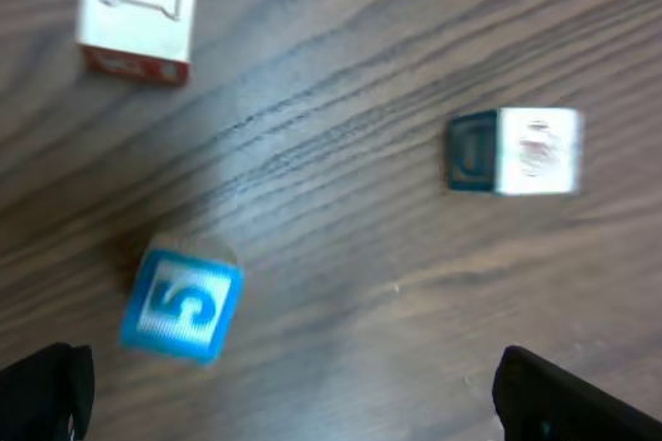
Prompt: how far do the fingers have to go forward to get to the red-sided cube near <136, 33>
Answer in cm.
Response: Along where the gripper points, the separation between its tips and the red-sided cube near <136, 33> is 4.7 centimetres.

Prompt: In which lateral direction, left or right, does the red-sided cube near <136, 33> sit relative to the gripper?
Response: The lateral correction needed for the red-sided cube near <136, 33> is to the left.

